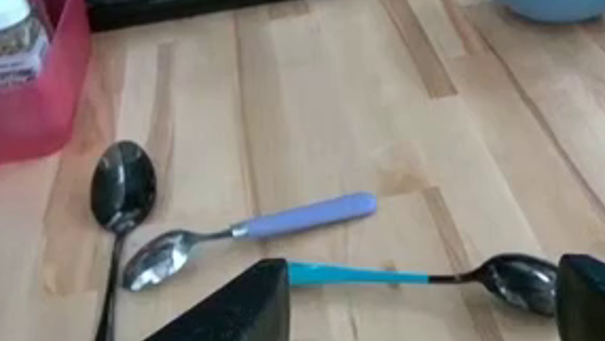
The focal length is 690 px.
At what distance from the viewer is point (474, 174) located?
17.95 inches

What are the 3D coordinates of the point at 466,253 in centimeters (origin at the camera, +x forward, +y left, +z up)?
(40.5, -9.8, -4.9)

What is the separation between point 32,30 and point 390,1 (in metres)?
0.316

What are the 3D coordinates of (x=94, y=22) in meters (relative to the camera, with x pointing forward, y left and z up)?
(0.680, 0.196, 0.141)

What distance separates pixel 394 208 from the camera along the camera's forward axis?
0.442 meters

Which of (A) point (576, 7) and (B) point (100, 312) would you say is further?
(A) point (576, 7)

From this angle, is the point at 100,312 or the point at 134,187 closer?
the point at 100,312

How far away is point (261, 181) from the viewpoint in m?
0.481

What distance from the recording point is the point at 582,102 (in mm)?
498

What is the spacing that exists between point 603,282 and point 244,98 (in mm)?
481

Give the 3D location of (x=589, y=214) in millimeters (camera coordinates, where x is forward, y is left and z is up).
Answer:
(414, -178, -28)

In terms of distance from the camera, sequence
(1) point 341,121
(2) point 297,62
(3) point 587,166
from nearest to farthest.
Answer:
(3) point 587,166, (1) point 341,121, (2) point 297,62

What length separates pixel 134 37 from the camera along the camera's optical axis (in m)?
0.663

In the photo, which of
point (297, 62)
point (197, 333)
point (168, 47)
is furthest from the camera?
point (168, 47)

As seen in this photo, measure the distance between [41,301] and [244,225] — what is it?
0.127 m

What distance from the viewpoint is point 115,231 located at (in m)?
0.458

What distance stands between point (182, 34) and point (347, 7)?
0.511 feet

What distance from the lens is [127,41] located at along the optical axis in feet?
2.156

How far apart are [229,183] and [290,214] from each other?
6.9 centimetres

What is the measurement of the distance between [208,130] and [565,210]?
0.268m

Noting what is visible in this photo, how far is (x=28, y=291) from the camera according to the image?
0.433 meters

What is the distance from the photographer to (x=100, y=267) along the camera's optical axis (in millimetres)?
440

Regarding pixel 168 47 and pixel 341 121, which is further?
pixel 168 47
